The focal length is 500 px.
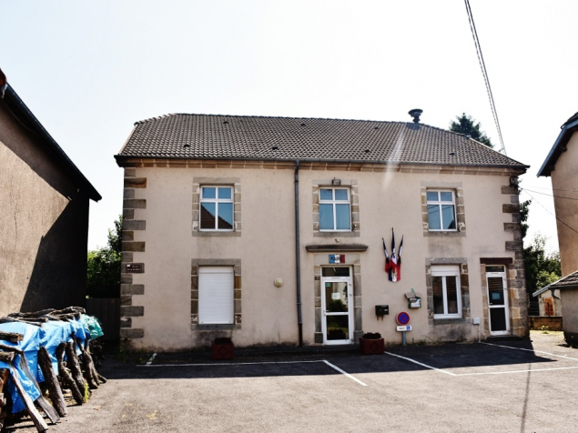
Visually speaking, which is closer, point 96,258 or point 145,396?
point 145,396

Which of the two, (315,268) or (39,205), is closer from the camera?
(39,205)

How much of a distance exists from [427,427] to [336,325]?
314 inches

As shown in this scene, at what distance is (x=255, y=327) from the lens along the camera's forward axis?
13.6m

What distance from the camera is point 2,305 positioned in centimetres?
964

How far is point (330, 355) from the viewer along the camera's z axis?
12853 millimetres

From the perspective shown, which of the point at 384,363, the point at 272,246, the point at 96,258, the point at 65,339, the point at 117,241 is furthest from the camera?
the point at 117,241

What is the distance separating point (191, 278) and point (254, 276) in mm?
1691

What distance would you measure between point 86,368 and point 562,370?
9.12 metres

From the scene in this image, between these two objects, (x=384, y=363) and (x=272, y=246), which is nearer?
(x=384, y=363)

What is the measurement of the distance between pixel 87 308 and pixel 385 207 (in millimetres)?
10159

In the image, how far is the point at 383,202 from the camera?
1487cm

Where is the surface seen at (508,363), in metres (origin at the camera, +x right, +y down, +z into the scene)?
(4.86, 3.26, 11.13)

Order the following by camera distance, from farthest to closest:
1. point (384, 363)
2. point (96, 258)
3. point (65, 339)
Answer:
1. point (96, 258)
2. point (384, 363)
3. point (65, 339)

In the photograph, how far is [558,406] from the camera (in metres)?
7.24

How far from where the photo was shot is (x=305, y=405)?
7.55 m

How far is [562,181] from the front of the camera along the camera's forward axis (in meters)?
19.9

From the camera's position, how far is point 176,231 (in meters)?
13.8

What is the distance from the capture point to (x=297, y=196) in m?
14.4

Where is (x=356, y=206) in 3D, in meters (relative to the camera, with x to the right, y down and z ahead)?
(1.97, -0.31, 14.71)

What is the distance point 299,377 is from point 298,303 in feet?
13.0

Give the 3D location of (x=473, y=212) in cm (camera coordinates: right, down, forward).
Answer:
(563, -13, 1531)

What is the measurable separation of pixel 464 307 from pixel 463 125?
66.5 feet
